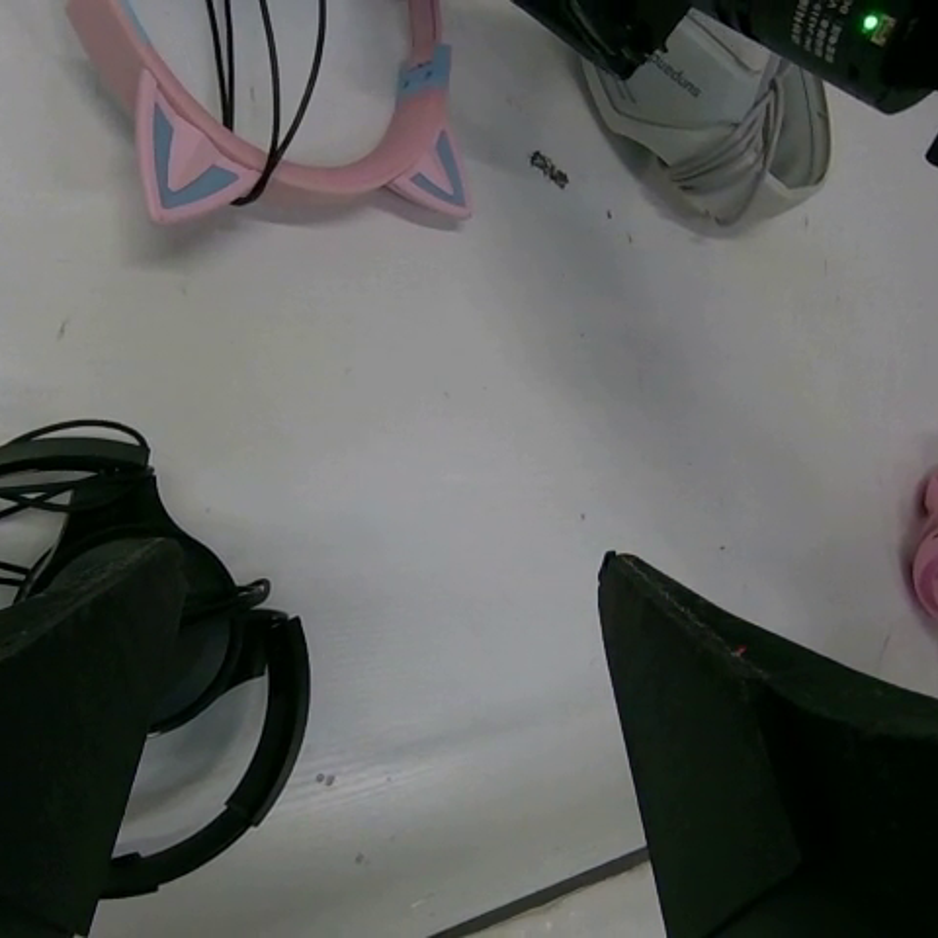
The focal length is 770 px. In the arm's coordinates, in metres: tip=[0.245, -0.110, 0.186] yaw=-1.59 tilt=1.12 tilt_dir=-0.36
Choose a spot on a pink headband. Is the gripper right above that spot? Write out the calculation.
Pink headband: pixel (198, 167)
Spot straight below the gripper: (201, 566)
Offset right in the image ≈ -0.003 m
Offset up in the image ≈ 0.140 m
Image right, in the arm's axes = (cos(yaw), sin(yaw)) = (cos(-1.59), sin(-1.59)) = (-0.019, -1.000)
Image up, in the arm's axes = (-sin(yaw), cos(yaw)) = (1.000, -0.019)
Move = offset right × image right + offset up × image up = -0.003 × (-0.019, -1.000) + 0.140 × (1.000, -0.019) = (0.140, 0.000) m
Target = tip + move = (0.245, -0.110) + (0.140, 0.000) = (0.385, -0.110) m
Length of the move = √(0.140² + 0.000²) = 0.140 m
Lined up (within 0.02 m)? 0.140 ≥ 0.02, so no
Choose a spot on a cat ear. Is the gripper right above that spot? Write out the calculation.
Cat ear: pixel (432, 184)
Spot straight below the gripper: (201, 566)
Offset right in the image ≈ 0.114 m
Offset up in the image ≈ 0.179 m
Image right, in the arm's axes = (cos(yaw), sin(yaw)) = (cos(-1.59), sin(-1.59)) = (-0.019, -1.000)
Image up, in the arm's axes = (-sin(yaw), cos(yaw)) = (1.000, -0.019)
Move = offset right × image right + offset up × image up = 0.114 × (-0.019, -1.000) + 0.179 × (1.000, -0.019) = (0.177, -0.117) m
Target = tip + move = (0.245, -0.110) + (0.177, -0.117) = (0.422, -0.227) m
Length of the move = √(0.177² + (-0.117)²) = 0.212 m
Lined up (within 0.02 m)? 0.212 ≥ 0.02, so no
